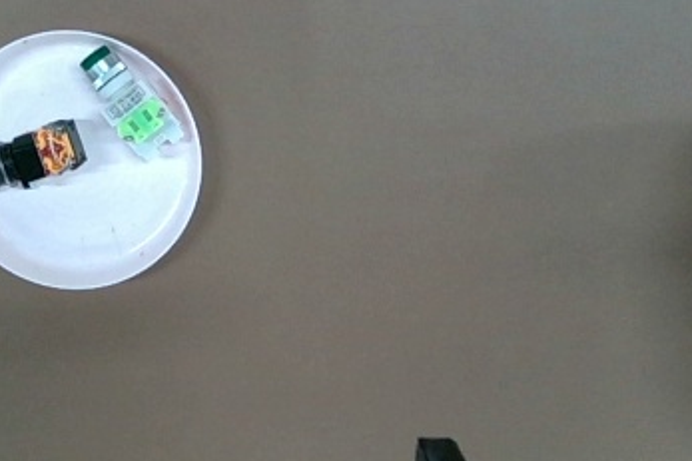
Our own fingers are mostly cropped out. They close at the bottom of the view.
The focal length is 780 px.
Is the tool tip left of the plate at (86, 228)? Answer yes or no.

no

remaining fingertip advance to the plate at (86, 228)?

0.404 meters

